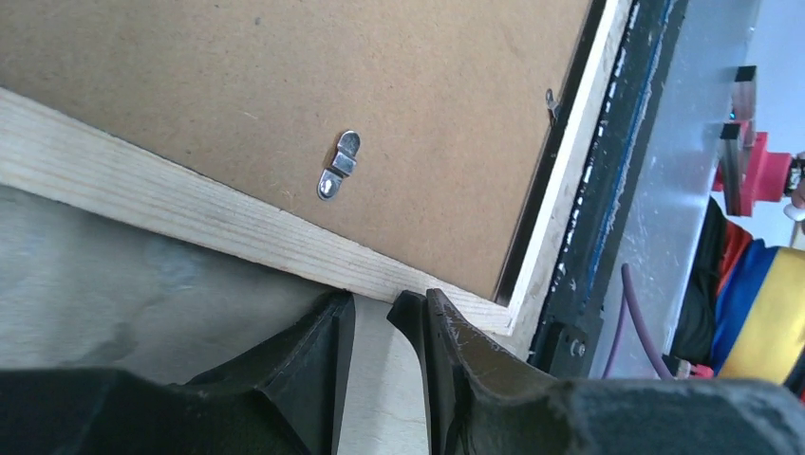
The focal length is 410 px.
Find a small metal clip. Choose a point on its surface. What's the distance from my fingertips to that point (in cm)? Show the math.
Where the fingertips would meet: at (387, 300), depth ≈ 14.8 cm
Small metal clip: at (339, 170), depth ≈ 13.1 cm
Forward = object depth − fingertip depth = 13.1 − 14.8 = -1.7 cm
Right of the fingertips ≈ -1.4 cm
Down from the fingertips ≈ -4.5 cm
Straight-line distance = √(forward² + right² + down²) = √((-1.7)² + (-1.4)² + (-4.5)²) = 5.0 cm
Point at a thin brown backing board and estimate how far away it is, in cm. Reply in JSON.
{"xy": [227, 82], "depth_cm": 10.3}
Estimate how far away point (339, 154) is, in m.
0.129
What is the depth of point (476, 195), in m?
0.192
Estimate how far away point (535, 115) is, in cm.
22.1
